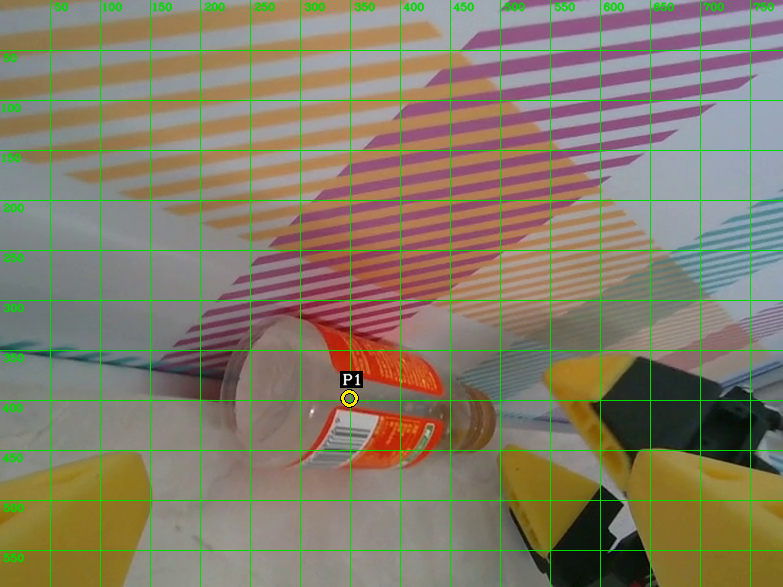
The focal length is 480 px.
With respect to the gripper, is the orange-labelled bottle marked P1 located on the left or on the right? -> Left.
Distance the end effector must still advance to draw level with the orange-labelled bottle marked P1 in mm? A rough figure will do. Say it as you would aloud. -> Seventy-six millimetres.
